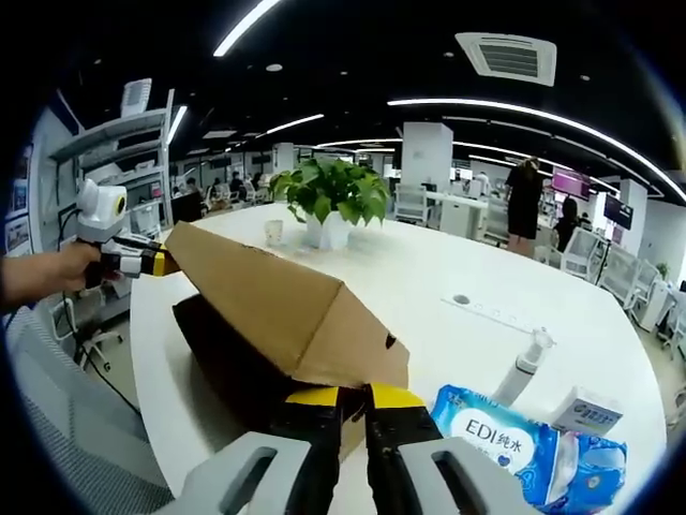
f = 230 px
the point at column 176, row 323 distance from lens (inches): 14
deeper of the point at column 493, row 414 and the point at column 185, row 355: point at column 185, row 355
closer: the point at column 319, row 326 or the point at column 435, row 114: point at column 319, row 326
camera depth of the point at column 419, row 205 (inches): 122
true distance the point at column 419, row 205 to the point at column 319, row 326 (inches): 132
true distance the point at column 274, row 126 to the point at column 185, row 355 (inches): 249
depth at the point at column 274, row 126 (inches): 188
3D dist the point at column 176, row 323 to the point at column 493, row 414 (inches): 21
